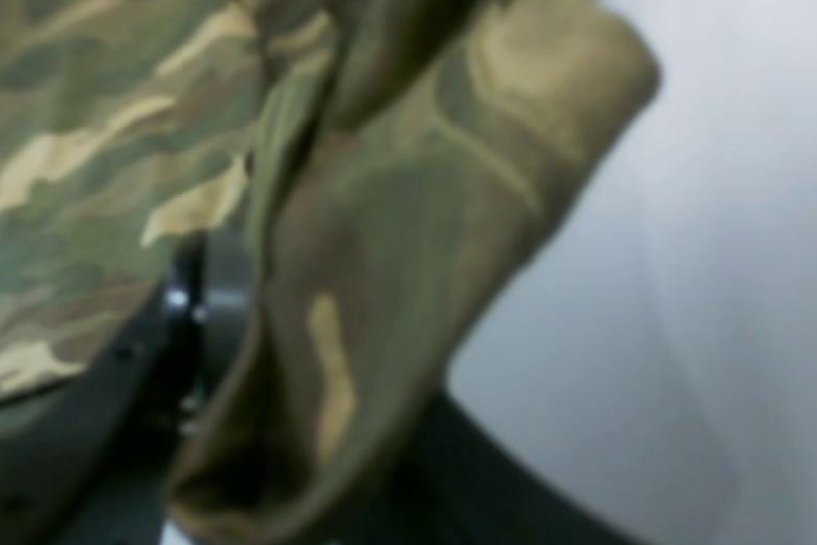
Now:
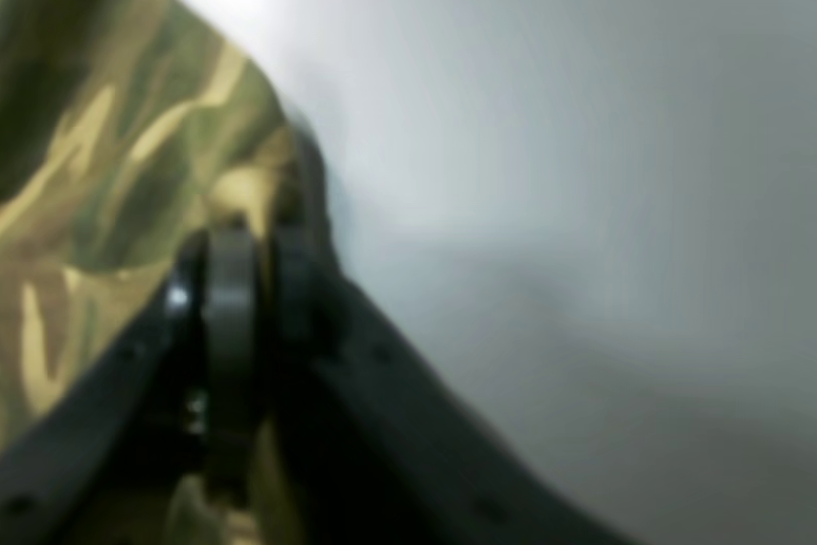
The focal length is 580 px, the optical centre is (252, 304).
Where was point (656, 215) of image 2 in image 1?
out of view
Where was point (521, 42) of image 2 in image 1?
out of view
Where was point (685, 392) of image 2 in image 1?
out of view
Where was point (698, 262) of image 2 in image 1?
out of view
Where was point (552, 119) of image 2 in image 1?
out of view
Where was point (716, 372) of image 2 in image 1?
out of view
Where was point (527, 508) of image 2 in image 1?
on the gripper
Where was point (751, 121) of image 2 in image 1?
out of view
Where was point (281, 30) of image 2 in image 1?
out of view
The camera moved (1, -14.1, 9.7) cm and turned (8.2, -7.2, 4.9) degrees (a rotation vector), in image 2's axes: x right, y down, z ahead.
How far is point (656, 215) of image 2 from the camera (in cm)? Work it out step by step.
In image 1: out of view, so can't triangulate
Depth by eye ≈ 9.0 cm
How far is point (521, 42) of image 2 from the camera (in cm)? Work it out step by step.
In image 1: out of view, so can't triangulate
Depth by eye ≈ 10.8 cm
